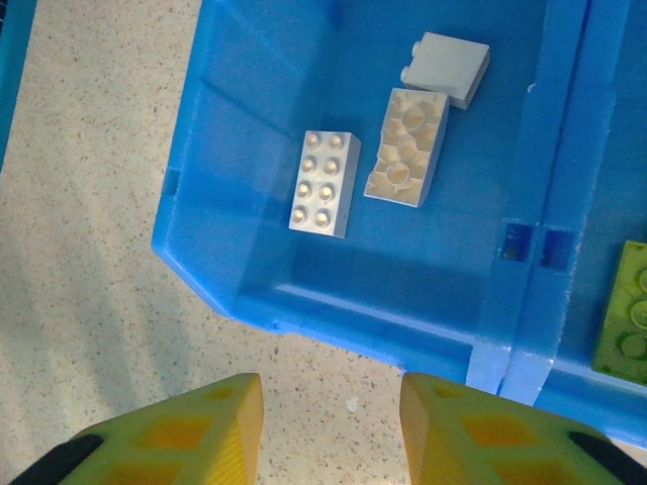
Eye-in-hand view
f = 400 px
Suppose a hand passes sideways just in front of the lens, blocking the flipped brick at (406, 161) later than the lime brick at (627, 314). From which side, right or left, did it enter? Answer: right
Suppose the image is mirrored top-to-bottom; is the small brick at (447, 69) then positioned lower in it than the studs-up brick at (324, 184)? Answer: yes
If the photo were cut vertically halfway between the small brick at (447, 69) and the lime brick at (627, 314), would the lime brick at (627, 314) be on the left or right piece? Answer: right
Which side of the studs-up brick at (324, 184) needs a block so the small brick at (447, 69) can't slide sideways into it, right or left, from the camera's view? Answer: right
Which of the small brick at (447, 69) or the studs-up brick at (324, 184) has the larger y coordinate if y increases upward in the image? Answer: the small brick
